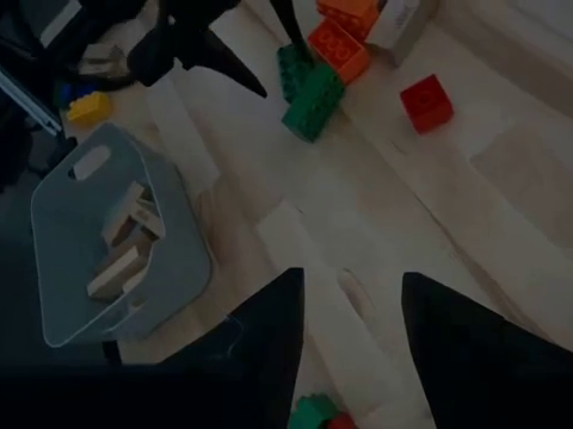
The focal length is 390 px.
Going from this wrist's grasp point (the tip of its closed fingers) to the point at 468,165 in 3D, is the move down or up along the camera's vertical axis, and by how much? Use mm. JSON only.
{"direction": "up", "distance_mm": 57}

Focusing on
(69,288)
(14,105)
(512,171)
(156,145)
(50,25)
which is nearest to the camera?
(512,171)

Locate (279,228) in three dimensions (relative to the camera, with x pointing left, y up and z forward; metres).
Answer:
(0.005, -0.013, 0.359)

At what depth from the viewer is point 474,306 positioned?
0.077 m

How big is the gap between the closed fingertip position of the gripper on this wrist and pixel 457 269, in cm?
19.1

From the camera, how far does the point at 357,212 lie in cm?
32.3

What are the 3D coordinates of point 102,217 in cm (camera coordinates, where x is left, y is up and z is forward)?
(22.3, -0.4, 49.1)

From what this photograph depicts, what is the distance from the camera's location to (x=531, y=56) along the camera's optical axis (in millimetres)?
285

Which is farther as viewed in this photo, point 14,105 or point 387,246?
point 14,105

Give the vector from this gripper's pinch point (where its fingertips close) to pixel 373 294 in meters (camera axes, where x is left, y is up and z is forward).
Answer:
(-0.047, -0.043, 0.187)

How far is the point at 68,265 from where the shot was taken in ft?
1.393

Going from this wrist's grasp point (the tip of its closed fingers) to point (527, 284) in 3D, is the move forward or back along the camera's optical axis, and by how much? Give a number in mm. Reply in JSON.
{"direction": "forward", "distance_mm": 134}

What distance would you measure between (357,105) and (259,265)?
0.173m

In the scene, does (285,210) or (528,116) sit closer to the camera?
(528,116)

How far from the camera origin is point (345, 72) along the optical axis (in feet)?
1.161

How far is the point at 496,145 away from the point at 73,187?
0.434m

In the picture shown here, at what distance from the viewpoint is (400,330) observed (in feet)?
0.904

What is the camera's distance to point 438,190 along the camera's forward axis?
11.49 inches

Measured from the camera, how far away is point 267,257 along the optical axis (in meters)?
0.356

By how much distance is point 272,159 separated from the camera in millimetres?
389

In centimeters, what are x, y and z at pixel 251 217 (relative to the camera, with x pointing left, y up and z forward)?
(3.3, -0.3, 38.1)

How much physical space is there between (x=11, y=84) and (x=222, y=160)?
42.0cm

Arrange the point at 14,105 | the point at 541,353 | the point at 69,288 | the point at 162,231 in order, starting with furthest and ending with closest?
the point at 14,105
the point at 69,288
the point at 162,231
the point at 541,353

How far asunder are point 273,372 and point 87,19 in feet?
2.469

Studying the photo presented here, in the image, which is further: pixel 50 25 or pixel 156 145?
pixel 50 25

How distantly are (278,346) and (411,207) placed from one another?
0.251 m

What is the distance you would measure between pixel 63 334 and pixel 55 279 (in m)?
0.061
